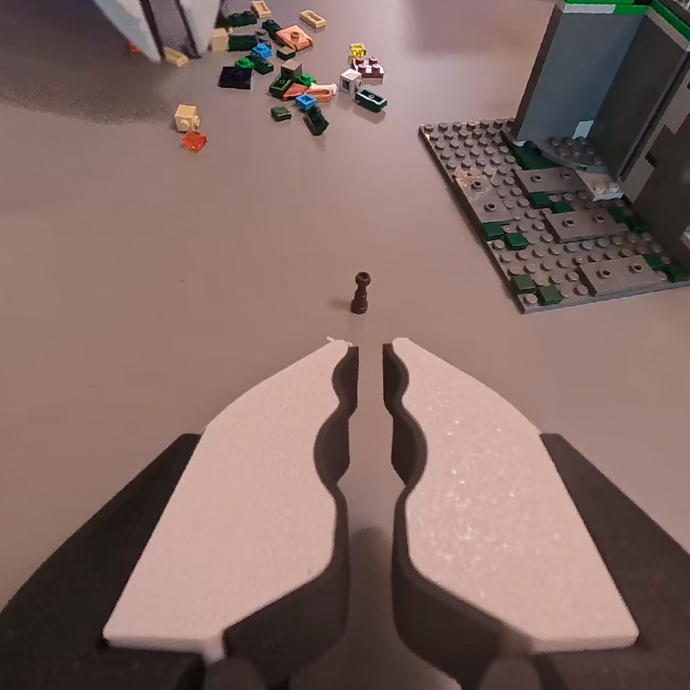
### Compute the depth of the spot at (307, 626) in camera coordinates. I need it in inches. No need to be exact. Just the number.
3

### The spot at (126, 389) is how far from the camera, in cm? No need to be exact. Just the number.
19

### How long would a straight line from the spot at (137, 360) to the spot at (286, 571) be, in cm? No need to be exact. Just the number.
14

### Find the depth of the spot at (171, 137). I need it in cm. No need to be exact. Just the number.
27

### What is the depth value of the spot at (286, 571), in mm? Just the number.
70

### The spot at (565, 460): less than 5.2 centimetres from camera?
No

